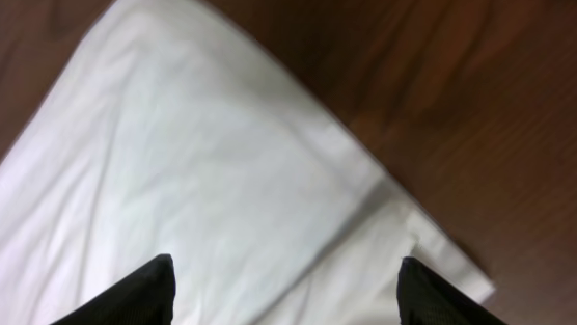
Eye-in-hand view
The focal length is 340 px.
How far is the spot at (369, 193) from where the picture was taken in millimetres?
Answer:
211 millimeters.
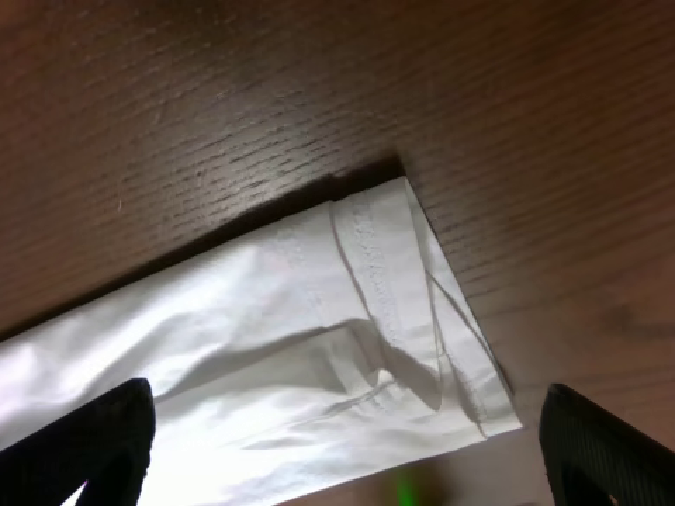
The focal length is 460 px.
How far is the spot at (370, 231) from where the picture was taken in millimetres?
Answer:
163 millimeters.
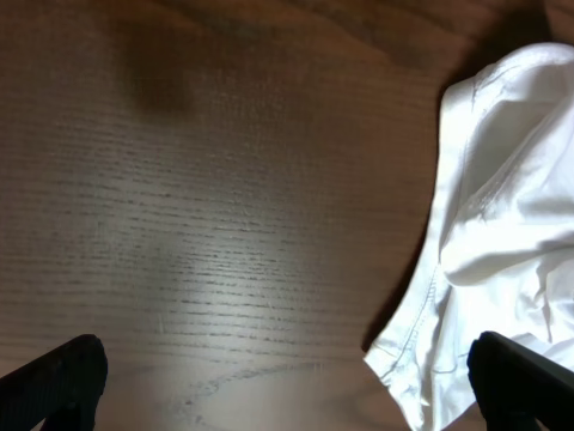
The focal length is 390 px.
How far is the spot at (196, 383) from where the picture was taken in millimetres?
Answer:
237 millimeters.
